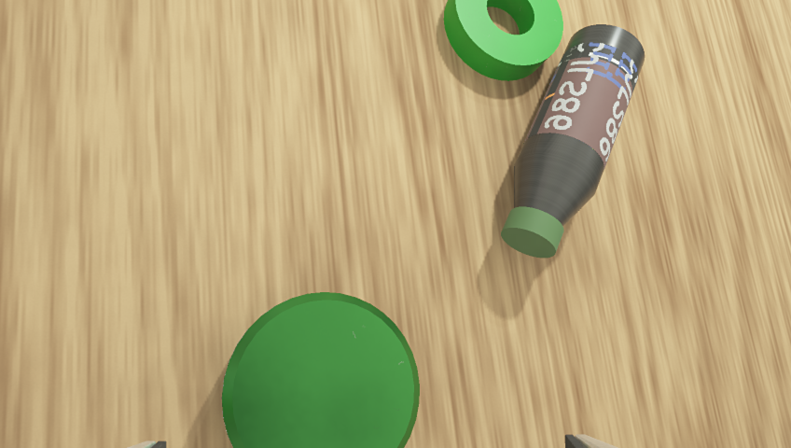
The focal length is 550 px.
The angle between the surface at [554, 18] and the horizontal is 0 degrees.
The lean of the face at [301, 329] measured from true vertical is 90 degrees.
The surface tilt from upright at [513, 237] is 0 degrees.
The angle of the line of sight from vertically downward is 22 degrees.
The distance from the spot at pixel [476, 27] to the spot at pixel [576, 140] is 4 inches.
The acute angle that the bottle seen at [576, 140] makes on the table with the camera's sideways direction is 63 degrees.
